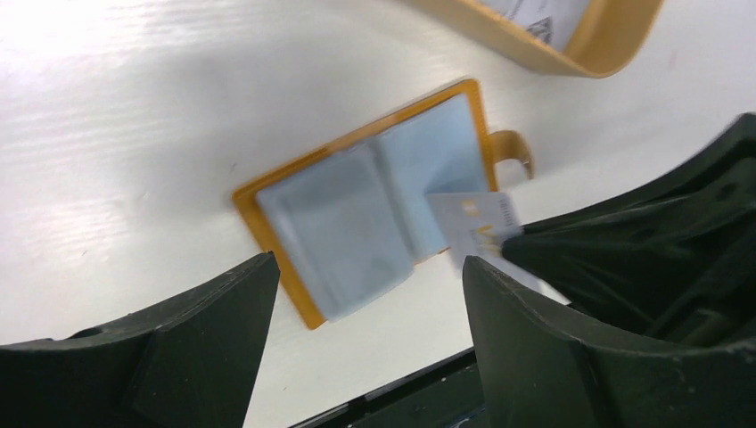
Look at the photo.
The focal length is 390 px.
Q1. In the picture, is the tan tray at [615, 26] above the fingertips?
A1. Yes

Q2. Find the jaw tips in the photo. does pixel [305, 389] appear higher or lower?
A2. Lower

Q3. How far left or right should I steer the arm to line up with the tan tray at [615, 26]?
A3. 149mm right

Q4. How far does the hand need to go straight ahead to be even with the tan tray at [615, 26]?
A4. Around 166mm

